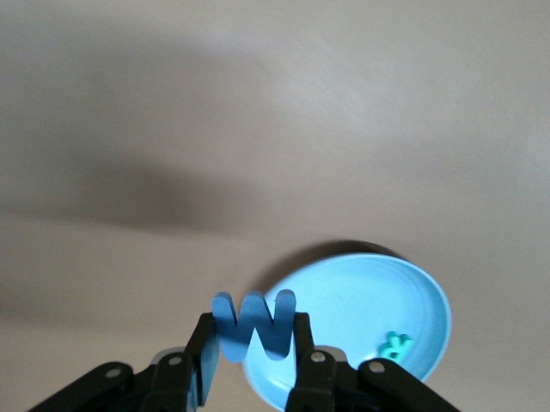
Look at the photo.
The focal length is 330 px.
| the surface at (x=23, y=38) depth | 21.4 cm |
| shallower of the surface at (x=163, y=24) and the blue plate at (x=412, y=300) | The surface at (x=163, y=24) |
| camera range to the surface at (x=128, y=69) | 22.7 cm |
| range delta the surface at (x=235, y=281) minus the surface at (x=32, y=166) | 5.4 cm |
